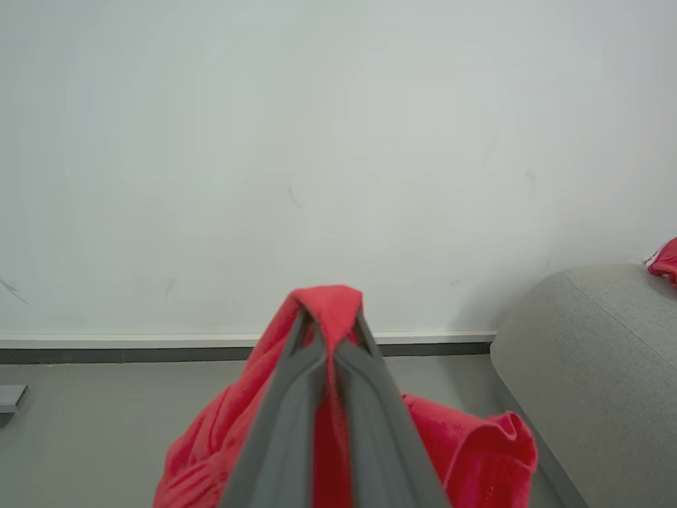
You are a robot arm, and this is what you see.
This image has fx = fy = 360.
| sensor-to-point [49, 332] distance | 0.63m |
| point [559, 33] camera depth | 0.55m |
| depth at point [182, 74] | 0.48m |
